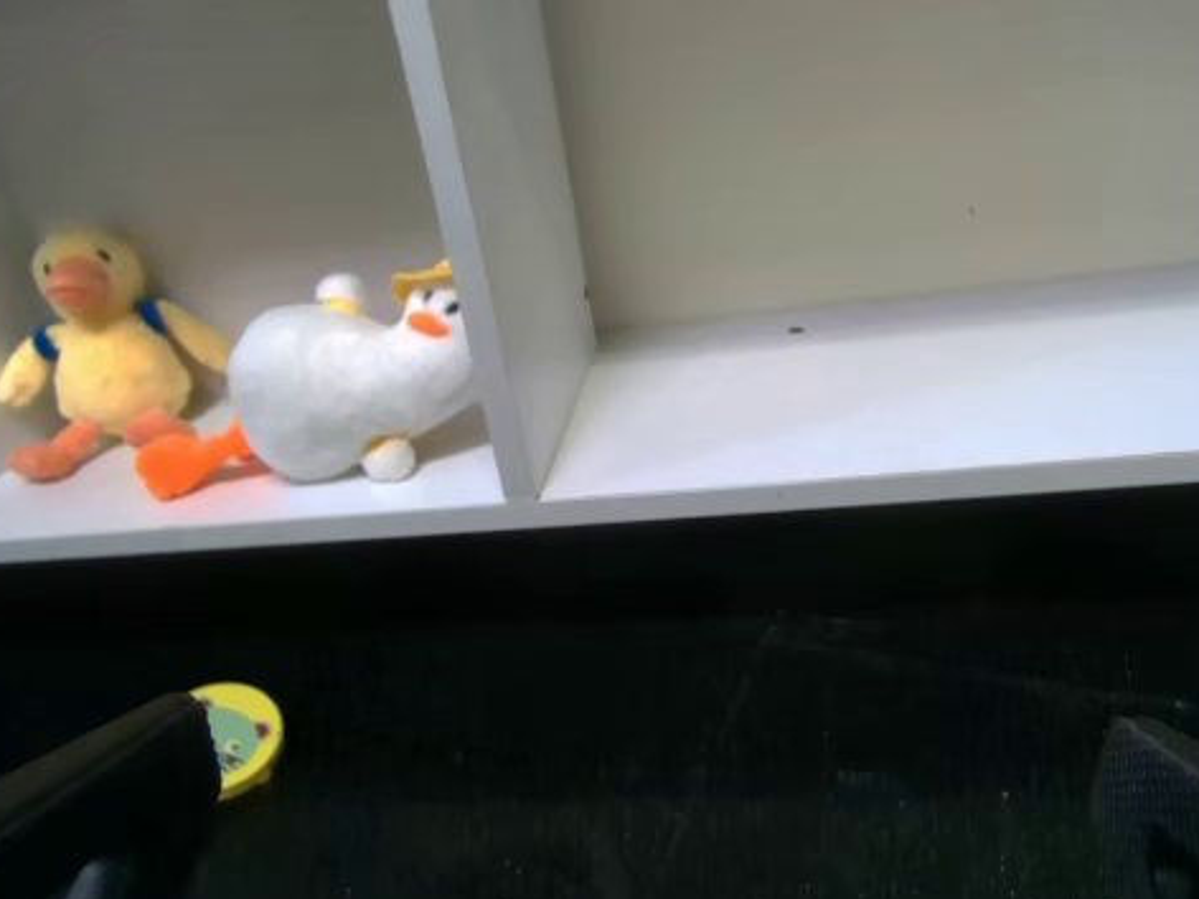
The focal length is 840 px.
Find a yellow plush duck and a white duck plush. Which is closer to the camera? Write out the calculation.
Yellow plush duck: at (120, 369), depth ≈ 42.6 cm
White duck plush: at (346, 382), depth ≈ 34.3 cm
Depths: 34.3 < 42.6
Closer: white duck plush
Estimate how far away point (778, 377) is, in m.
0.400
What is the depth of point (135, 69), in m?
0.423
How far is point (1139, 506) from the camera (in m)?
0.403
